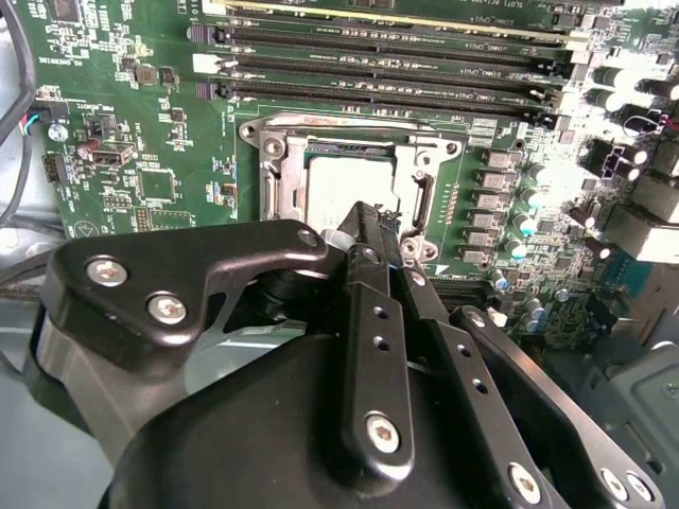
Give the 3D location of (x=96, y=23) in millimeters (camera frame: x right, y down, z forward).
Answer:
(-99, -94, 170)

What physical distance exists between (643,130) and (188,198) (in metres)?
0.210

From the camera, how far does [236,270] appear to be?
0.094 m

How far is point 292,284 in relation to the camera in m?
0.111

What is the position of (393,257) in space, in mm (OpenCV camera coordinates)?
(18, 2, 135)

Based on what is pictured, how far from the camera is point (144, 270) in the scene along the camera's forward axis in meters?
0.078

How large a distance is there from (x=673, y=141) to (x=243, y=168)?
7.82 inches

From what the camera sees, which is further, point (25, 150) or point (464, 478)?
point (25, 150)

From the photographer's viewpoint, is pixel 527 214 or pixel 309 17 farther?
pixel 527 214

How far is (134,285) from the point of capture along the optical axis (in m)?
0.074

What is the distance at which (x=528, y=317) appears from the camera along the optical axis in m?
0.240

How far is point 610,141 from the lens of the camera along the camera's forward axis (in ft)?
0.643

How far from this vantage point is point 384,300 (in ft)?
0.331

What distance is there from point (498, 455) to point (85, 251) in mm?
79

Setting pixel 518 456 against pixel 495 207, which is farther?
pixel 495 207

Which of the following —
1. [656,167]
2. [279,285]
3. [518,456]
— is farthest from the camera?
[656,167]

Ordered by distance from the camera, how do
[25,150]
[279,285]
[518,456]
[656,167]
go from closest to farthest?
1. [518,456]
2. [279,285]
3. [25,150]
4. [656,167]

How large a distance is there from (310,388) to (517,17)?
0.563 feet

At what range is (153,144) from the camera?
19.4 cm

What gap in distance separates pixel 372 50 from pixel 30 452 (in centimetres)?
22.1

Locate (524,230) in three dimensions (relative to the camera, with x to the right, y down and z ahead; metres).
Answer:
(0.093, -0.011, 0.209)

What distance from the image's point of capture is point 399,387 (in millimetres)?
74

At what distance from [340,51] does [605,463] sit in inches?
6.44
